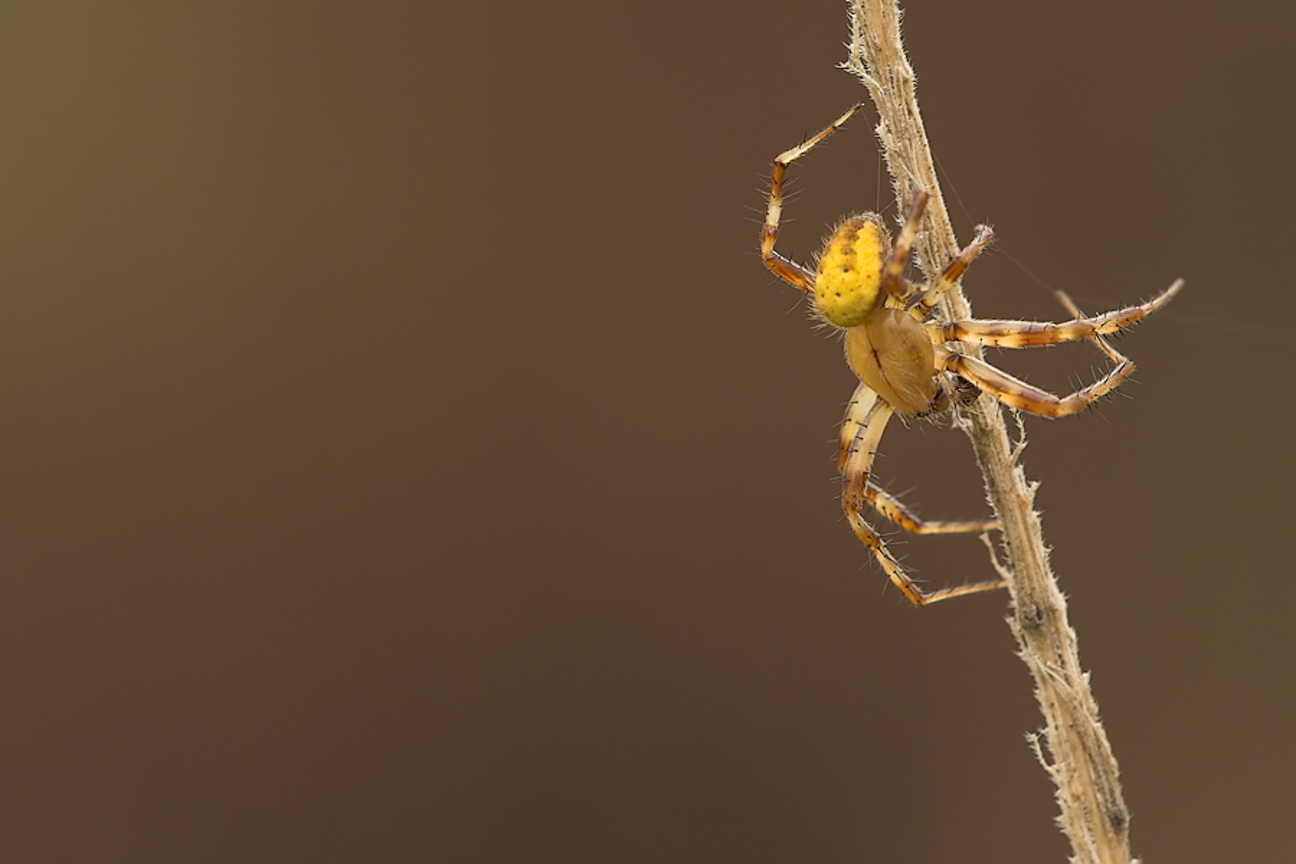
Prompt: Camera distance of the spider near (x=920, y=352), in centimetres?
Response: 4.8 cm

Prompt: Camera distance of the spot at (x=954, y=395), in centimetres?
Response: 4.8 cm

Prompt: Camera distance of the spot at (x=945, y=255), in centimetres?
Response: 4.6 cm

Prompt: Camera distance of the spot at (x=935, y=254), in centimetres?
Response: 4.6 cm

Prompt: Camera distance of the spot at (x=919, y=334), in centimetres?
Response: 4.8 cm

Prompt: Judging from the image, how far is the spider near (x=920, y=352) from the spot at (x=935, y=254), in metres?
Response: 0.004 m

